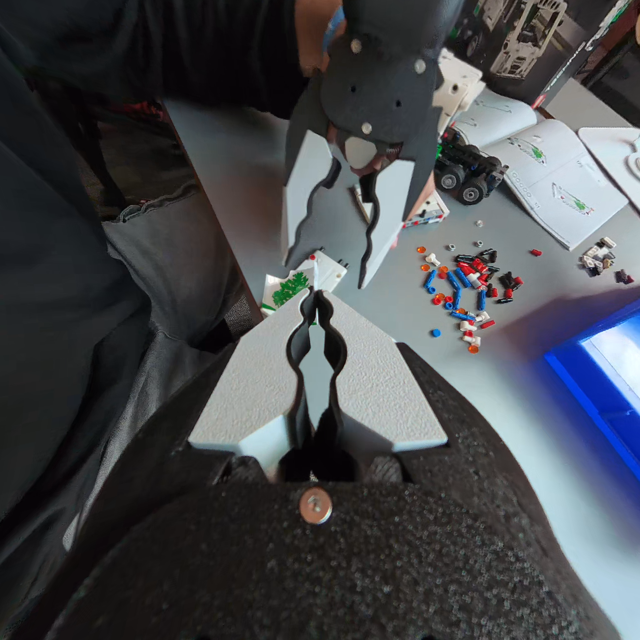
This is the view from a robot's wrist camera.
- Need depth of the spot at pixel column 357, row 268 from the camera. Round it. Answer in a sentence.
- It's about 29 centimeters away.
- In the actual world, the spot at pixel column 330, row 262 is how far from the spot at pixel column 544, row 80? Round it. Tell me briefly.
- About 48 centimeters apart.
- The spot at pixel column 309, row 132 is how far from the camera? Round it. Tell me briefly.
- Approximately 19 centimeters.
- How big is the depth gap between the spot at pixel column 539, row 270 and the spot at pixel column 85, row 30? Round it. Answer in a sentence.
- That's about 8 centimeters.
